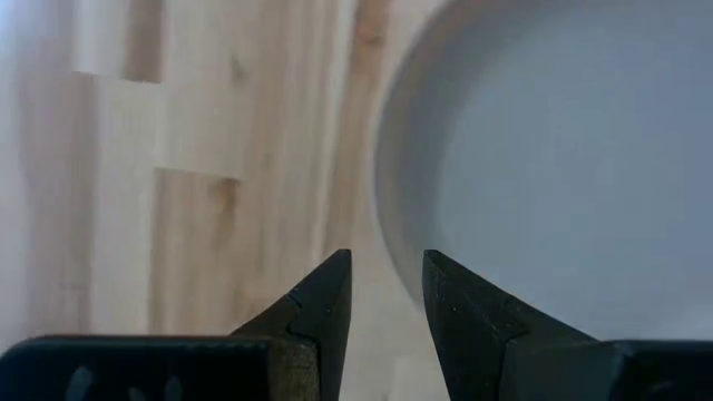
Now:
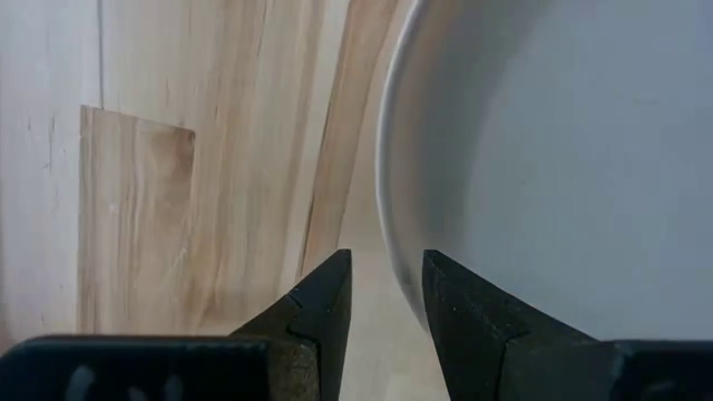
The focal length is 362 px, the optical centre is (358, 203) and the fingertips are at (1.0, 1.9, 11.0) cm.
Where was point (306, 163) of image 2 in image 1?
[321, 198]
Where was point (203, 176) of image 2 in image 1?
[246, 213]
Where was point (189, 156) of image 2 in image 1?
[236, 199]
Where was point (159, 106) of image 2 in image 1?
[212, 163]
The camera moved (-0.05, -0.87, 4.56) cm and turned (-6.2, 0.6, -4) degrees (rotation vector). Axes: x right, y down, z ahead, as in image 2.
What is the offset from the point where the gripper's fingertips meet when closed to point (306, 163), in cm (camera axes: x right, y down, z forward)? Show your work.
Match in image 1: (321, 198)
Lens distortion: small
With the camera's turn undone = (321, 198) rotated by (6.2, -0.6, 4) degrees = (319, 156)
Disparity in x = 319 − 306 = 13 px
Pixels from centre = 319 − 358 = -39 px
Depth = (focal length × move right − pixels from centre × move ahead) / disparity = (362 × (-0.05) − (-39) × 4.56) / 13 = (-18.1 − (-177.84)) / 13 = 159.74 / 13 = 12.3 cm
Right of the camera = (x − centre x) × depth / focal length = (306 − 358) × 12.3 / 362 = -1.8 cm
Down from the camera = (y − centre y) × depth / focal length = (163 − 203) × 12.3 / 362 = -1.4 cm
From the fingertips = (right, down, depth) − fingertips = (-1.8, -1.4, 12.3) − (1.0, 1.9, 11.0) = (-2.8, -3.3, 1.3) cm
Between the fingers? no
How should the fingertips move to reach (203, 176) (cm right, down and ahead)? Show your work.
Match in image 1: (246, 213)
Lens distortion: small
With the camera's turn undone = (246, 213) rotated by (6.2, -0.6, 4) degrees = (242, 166)
Disparity in x = 242 − 203 = 39 px
Pixels from centre = 242 − 358 = -116 px
Depth = (focal length × move right − pixels from centre × move ahead) / disparity = (362 × (-0.05) − (-116) × 4.56) / 39 = (-18.1 − (-528.96)) / 39 = 510.86 / 39 = 13.1 cm
Right of the camera = (x − centre x) × depth / focal length = (203 − 358) × 13.1 / 362 = -5.6 cm
Down from the camera = (y − centre y) × depth / focal length = (176 − 203) × 13.1 / 362 = -1.0 cm
From the fingertips = (right, down, depth) − fingertips = (-5.6, -1.0, 13.1) − (1.0, 1.9, 11.0) = (-6.6, -2.9, 2.1) cm
Between the fingers? no
